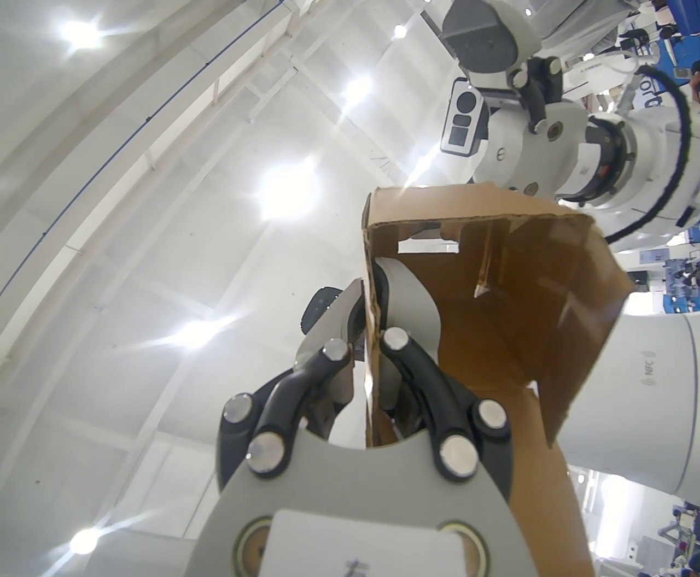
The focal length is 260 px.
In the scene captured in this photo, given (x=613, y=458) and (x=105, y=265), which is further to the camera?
(x=105, y=265)

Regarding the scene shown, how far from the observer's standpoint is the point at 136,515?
313.9cm

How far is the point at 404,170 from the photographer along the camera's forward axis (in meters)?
4.315

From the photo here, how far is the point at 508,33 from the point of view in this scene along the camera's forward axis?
0.116 m

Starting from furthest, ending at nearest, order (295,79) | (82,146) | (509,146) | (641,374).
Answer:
1. (295,79)
2. (82,146)
3. (641,374)
4. (509,146)

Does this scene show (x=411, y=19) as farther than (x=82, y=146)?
Yes

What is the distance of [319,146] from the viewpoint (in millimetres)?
3933

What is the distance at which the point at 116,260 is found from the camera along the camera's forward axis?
3.178 meters

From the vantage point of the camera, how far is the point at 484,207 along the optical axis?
108 millimetres

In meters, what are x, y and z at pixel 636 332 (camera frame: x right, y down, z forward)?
(0.335, 0.070, 0.300)

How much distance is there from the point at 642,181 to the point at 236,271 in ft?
13.182

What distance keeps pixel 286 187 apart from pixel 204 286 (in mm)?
1849

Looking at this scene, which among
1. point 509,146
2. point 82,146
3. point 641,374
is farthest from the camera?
point 82,146

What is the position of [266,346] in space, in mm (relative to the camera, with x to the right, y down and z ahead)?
(-1349, 1056, 3813)

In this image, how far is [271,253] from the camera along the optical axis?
3823 millimetres

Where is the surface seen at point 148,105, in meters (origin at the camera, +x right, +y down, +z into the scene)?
(-2.684, -2.162, 3.088)

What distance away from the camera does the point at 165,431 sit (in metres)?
3.420

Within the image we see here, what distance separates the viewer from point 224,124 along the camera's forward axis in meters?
3.589

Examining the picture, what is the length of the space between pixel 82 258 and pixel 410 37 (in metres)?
5.902

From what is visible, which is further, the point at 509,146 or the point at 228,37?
the point at 228,37

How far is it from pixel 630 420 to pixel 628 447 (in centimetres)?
3.2

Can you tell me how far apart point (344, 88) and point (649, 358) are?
4.794 meters

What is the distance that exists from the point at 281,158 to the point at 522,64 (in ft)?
13.742
